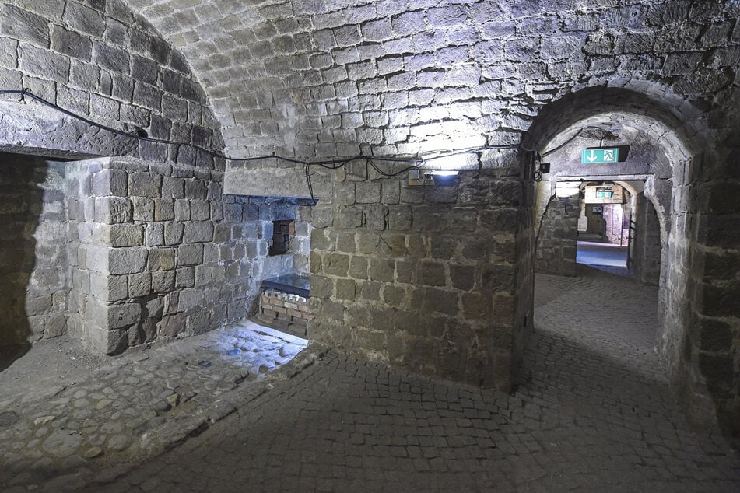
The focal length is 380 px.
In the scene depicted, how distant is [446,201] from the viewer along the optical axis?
3.79 meters

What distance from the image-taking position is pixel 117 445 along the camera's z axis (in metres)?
2.93

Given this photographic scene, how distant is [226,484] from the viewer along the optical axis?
96.0 inches

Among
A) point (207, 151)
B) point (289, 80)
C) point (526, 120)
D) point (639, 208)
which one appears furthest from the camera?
point (639, 208)

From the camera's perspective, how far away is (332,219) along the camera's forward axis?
4.48 metres

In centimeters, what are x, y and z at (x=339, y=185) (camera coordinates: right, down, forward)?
(-35, -70, 439)

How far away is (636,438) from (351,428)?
2.31 meters

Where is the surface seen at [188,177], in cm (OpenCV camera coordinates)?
(-233, -89, 491)

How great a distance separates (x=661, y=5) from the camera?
2.54 m

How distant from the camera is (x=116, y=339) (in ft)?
14.4

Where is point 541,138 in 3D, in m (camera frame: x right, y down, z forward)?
(1.84, -1.15, 4.09)

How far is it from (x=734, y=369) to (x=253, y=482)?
148 inches

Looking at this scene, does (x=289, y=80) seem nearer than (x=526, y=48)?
No

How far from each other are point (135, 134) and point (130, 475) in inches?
133

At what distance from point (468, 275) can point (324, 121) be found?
228 centimetres

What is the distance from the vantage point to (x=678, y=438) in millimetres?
3104

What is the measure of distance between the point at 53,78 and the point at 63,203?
1886 millimetres

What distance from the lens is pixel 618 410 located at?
138 inches

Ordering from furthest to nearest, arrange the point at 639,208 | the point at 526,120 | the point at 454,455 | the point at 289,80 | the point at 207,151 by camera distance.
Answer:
the point at 639,208
the point at 207,151
the point at 289,80
the point at 526,120
the point at 454,455

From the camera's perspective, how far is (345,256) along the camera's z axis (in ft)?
14.5

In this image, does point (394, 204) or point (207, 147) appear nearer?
point (394, 204)

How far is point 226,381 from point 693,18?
4.97 meters

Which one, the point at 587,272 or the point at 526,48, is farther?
the point at 587,272
